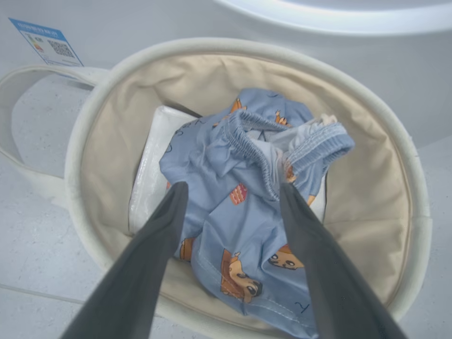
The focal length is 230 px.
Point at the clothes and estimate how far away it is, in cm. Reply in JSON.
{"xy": [223, 155], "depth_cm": 19.2}
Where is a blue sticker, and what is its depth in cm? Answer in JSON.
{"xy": [46, 41], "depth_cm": 30.3}
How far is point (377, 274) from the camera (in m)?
0.209
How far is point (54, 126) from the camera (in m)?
0.377
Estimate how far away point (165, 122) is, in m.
0.283
